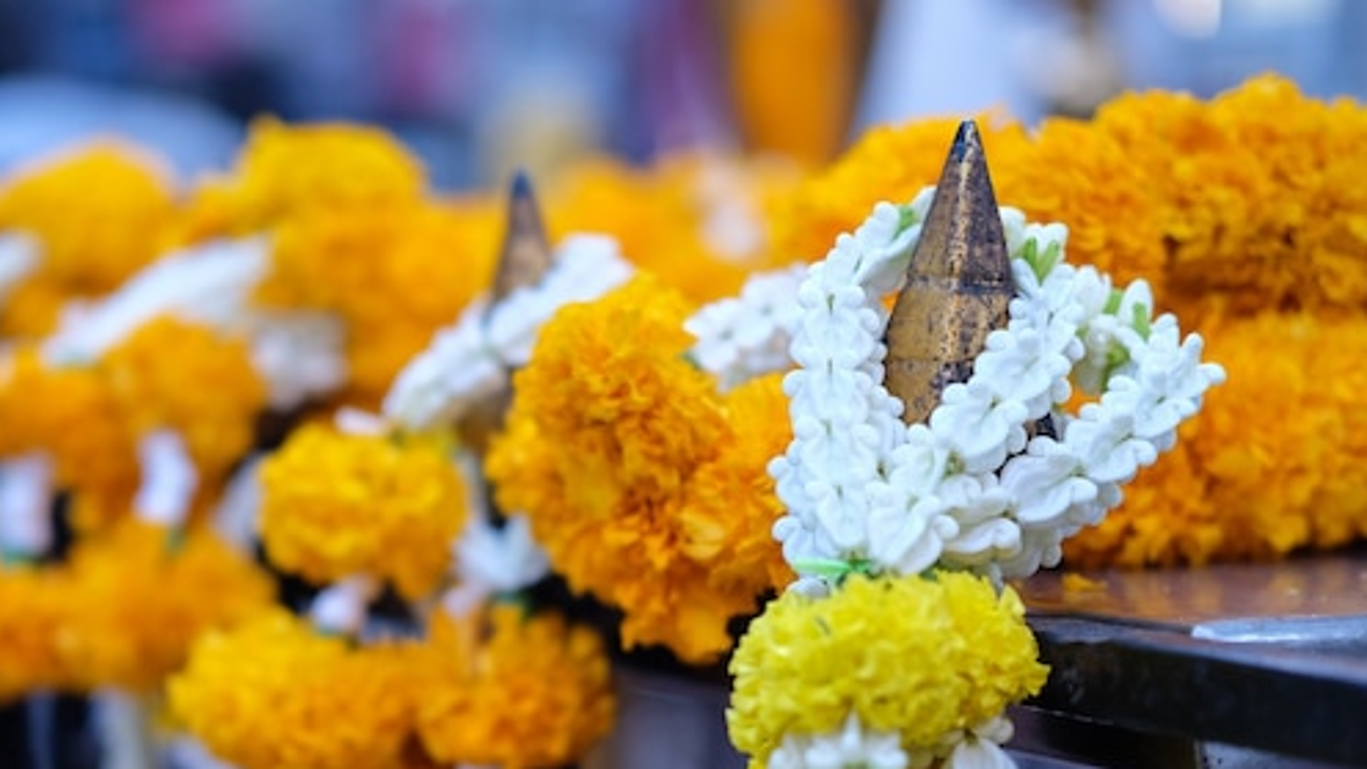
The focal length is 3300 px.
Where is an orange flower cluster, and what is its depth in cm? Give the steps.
Pixel: (640, 469)
Edge pixels: (574, 307), (715, 657)
Size in pixels = sqrt((715 - 574)^2 + (657 - 307)^2) = 377 px
Actual size: about 7.3 cm
Distance = focal length * actual size / size in pixels = 3300 * 7.3 / 377 = 63.9 cm
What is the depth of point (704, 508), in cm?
63.6
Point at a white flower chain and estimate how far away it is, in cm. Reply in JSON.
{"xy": [946, 478], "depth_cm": 58.9}
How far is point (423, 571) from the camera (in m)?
0.76
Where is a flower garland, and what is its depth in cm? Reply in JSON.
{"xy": [913, 715], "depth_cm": 56.2}
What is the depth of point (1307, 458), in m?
0.68
